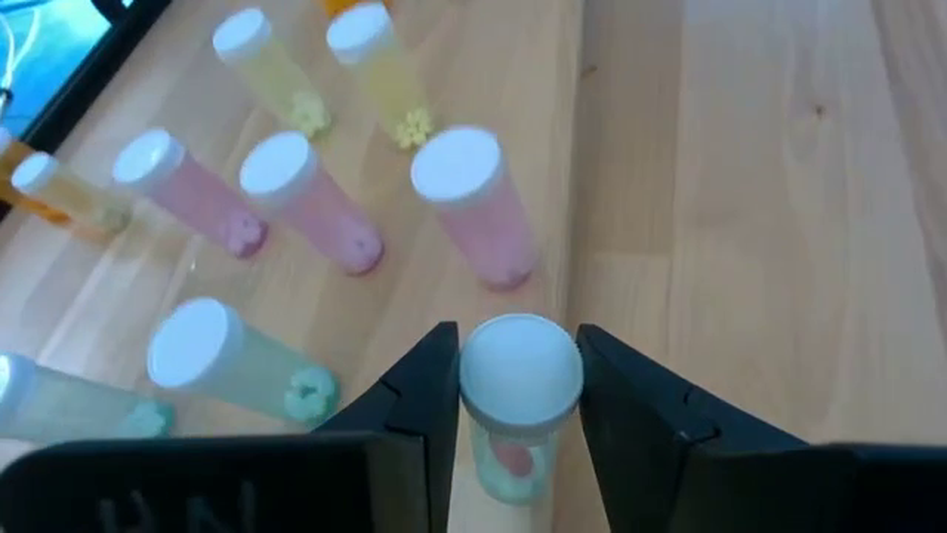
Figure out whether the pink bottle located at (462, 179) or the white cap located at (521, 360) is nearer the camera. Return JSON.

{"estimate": "white cap"}

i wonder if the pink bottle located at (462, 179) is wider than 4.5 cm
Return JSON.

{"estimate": false}

